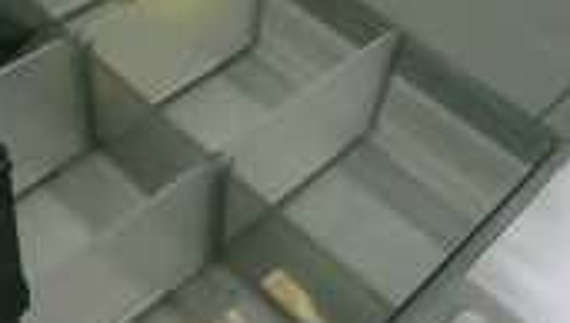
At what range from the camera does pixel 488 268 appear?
7.67 inches

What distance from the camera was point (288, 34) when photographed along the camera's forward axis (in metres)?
0.227

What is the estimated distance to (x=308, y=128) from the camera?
0.181 m

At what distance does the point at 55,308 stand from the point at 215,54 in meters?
0.100

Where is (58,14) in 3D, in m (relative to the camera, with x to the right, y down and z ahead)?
(-0.072, -0.047, 0.231)

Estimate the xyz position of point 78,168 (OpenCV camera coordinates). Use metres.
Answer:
(-0.056, 0.002, 0.198)

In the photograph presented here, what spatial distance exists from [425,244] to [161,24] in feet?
0.301

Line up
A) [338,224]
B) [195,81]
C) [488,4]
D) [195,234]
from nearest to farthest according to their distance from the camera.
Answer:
[195,234] < [338,224] < [195,81] < [488,4]

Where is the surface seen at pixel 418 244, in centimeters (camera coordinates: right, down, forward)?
(3.6, 2.2, 19.6)

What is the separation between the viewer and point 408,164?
8.31 inches

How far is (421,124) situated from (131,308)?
0.313 feet

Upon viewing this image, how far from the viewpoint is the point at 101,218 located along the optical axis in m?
0.190

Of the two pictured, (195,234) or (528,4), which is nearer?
(195,234)

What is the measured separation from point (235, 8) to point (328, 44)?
1.19 inches

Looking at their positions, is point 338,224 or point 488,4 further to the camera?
point 488,4

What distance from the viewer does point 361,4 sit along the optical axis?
0.192 meters

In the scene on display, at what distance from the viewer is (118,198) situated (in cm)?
19.4

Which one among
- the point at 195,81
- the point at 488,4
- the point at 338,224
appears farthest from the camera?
the point at 488,4

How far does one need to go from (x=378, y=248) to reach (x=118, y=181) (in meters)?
0.072

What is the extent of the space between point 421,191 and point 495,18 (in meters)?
0.086

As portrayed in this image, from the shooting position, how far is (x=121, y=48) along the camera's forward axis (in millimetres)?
186

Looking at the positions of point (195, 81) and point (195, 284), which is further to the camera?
point (195, 81)

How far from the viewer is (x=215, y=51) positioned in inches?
8.63
